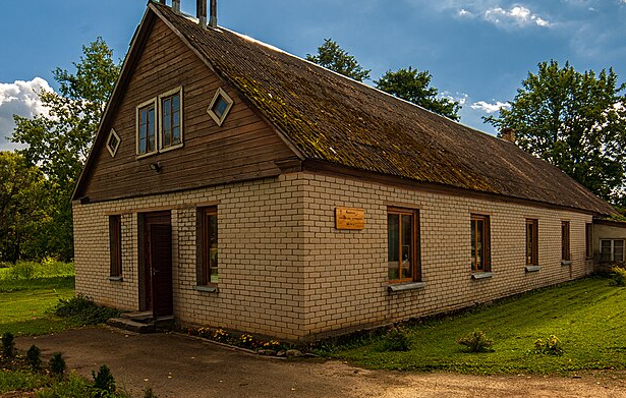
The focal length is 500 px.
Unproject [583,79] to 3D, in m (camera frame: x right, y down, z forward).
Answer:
(22.67, -10.05, 42.22)

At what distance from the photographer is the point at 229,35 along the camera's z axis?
48.1 feet

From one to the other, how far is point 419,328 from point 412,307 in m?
0.46

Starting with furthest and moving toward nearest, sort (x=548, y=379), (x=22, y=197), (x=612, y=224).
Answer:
(x=22, y=197), (x=612, y=224), (x=548, y=379)

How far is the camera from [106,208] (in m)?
14.9

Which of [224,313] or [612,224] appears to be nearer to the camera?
[224,313]

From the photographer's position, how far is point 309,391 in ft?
23.6

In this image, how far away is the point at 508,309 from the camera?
46.5 ft

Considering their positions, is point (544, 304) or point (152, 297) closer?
point (152, 297)

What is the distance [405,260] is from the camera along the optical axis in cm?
1188

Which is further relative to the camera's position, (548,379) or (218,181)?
(218,181)

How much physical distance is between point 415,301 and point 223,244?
4.62m

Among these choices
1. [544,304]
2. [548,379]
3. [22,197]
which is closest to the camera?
[548,379]

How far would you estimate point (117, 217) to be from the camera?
1468 cm

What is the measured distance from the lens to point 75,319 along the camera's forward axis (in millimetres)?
14028

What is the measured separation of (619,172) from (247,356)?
41.9 m

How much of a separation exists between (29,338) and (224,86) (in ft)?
23.9

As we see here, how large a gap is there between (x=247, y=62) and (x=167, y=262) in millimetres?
5408

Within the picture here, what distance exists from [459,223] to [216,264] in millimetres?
6540

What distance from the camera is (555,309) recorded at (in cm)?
1418

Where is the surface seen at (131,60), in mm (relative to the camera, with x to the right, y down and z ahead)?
(-5017, -3852, 13712)

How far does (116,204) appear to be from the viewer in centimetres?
1451

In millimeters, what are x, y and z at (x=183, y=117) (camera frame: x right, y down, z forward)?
(-3128, -1989, 12072)
